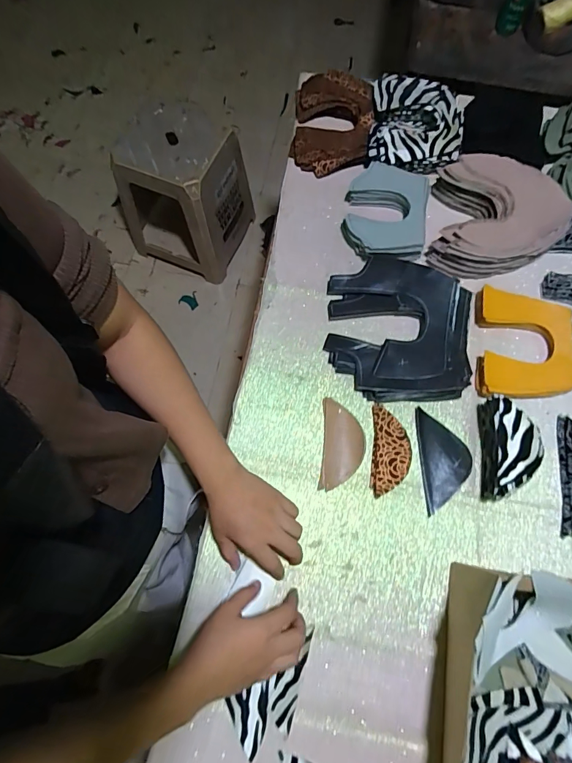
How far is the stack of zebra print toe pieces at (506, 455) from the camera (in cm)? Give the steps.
Opposite edges: (495, 396), (499, 500)
Actual size: about 12.9 cm
Size in pixels = sqrt((499 - 495)^2 + (500 - 396)^2) = 104 px
Focal length: about 400 px
Distance from the camera = focal length * actual size / size in pixels = 400 * 12.9 / 104 = 49.6 cm
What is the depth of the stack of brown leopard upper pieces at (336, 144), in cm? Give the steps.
Opposite edges: (331, 71), (331, 174)
Actual size: about 17.3 cm
Size in pixels = 174 - 71 = 103 px
Distance from the camera = focal length * actual size / size in pixels = 400 * 17.3 / 103 = 67.2 cm
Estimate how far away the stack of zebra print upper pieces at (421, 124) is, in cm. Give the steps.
Opposite edges: (415, 76), (416, 173)
Actual size: about 15.8 cm
Size in pixels = sqrt((416 - 415)^2 + (173 - 76)^2) = 97 px
Distance from the camera = focal length * actual size / size in pixels = 400 * 15.8 / 97 = 65.2 cm
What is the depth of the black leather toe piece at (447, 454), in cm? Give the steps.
Opposite edges: (418, 406), (432, 515)
Actual size: about 14.2 cm
Size in pixels = sqrt((432 - 418)^2 + (515 - 406)^2) = 110 px
Distance from the camera = focal length * actual size / size in pixels = 400 * 14.2 / 110 = 51.6 cm
